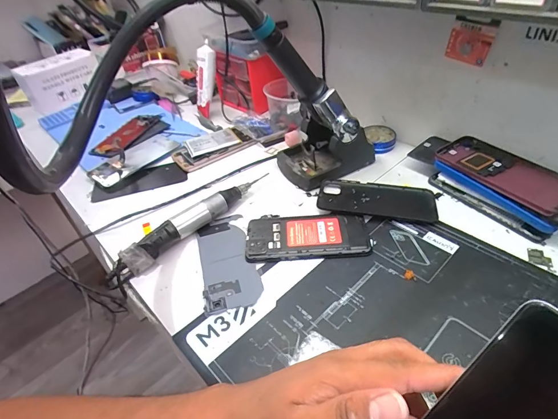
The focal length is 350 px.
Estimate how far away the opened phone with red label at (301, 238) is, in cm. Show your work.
Opposite edges: (245, 244), (370, 236)
Real span: about 16.4 cm
Span in the image = sqrt((370 - 245)^2 + (244 - 236)^2) = 125 px
Distance = focal length * real span / span in the image = 350 * 16.4 / 125 = 45.9 cm
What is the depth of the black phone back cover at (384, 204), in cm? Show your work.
Opposite edges: (318, 195), (437, 208)
Real span: about 17.1 cm
Span in the image = sqrt((437 - 318)^2 + (208 - 195)^2) = 120 px
Distance = focal length * real span / span in the image = 350 * 17.1 / 120 = 49.9 cm
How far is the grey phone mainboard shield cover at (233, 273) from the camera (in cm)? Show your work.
Opposite edges: (221, 223), (235, 308)
Real span: about 10.9 cm
Span in the image = sqrt((235 - 221)^2 + (308 - 223)^2) = 86 px
Distance = focal length * real span / span in the image = 350 * 10.9 / 86 = 44.4 cm
